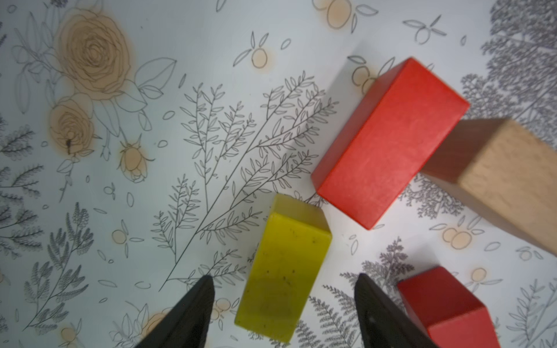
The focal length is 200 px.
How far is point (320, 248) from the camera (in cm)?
8.8
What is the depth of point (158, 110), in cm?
10.7
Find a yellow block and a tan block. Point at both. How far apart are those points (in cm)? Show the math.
Yellow block: pixel (294, 243), depth ≈ 8.8 cm
Tan block: pixel (492, 164), depth ≈ 7.6 cm
Gap in the image plane ≈ 8.2 cm
Depth gap = 8.8 - 7.6 = 1.2 cm
Distance = √(gap in the image plane² + depth gap²) = √(8.2² + 1.2²) = 8.3 cm
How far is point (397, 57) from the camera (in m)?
0.096
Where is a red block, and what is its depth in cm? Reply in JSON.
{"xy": [409, 111], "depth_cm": 7.4}
